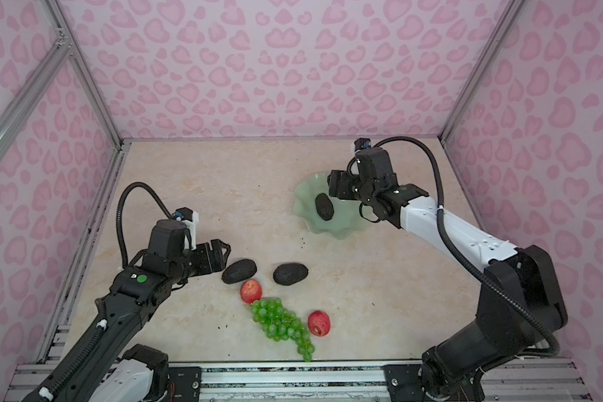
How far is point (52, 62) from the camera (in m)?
0.867
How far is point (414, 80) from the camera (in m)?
1.089
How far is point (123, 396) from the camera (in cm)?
56.1
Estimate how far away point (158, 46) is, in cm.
99.6
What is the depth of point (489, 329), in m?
0.481
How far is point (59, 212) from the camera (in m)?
0.952
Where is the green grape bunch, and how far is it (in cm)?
(279, 324), 79.4 cm
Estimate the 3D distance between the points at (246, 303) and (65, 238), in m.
0.559
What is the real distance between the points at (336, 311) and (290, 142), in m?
0.592
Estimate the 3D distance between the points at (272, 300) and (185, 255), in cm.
25.6
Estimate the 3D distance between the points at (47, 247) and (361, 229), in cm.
84.3
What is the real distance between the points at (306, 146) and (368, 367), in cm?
68.9
